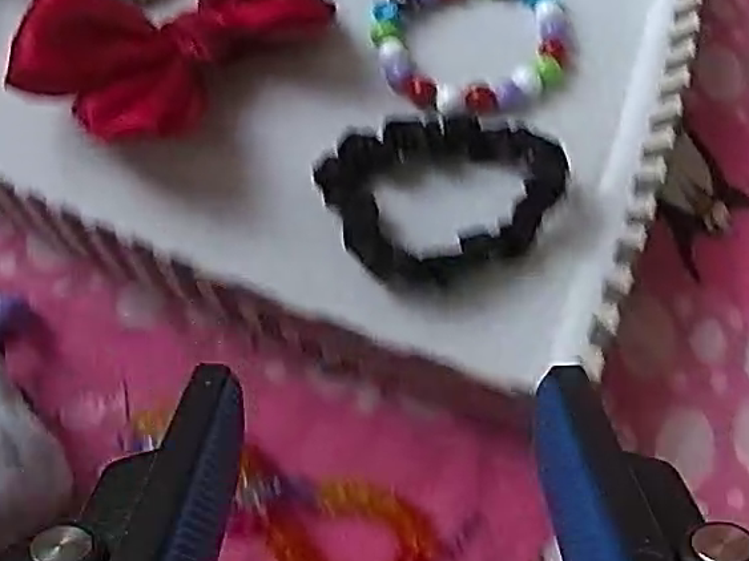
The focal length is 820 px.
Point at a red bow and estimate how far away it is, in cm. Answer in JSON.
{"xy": [135, 75], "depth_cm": 24.4}
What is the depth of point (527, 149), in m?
0.24
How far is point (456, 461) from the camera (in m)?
0.21
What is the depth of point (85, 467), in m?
0.20
